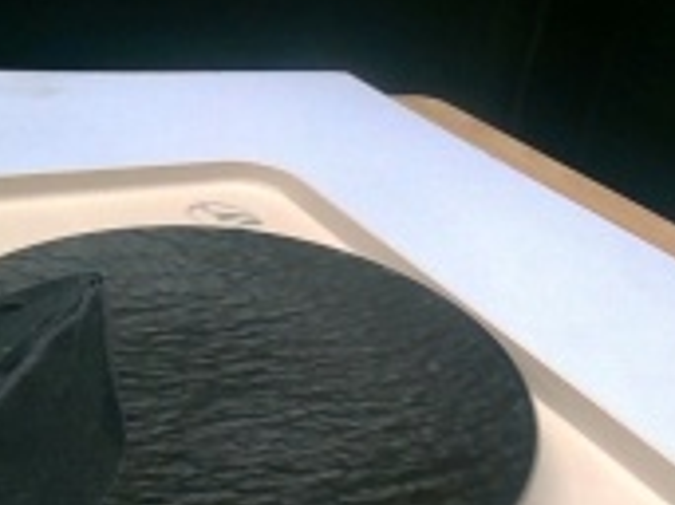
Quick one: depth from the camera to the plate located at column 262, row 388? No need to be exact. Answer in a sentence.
The camera is 0.30 m from the plate located at column 262, row 388.

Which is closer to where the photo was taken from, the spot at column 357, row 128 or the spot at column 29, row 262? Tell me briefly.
Going with the spot at column 29, row 262.

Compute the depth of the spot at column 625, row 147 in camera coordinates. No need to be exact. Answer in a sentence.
It's about 1.59 m away.

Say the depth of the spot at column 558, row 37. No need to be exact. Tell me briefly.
Maybe 1.58 m.

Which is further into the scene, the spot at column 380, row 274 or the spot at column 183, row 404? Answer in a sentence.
That would be the spot at column 380, row 274.

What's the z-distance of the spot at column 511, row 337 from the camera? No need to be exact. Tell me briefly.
Roughly 0.36 m from the viewpoint.

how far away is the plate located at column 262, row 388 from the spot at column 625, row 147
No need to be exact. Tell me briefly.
Estimated: 1.44 m.

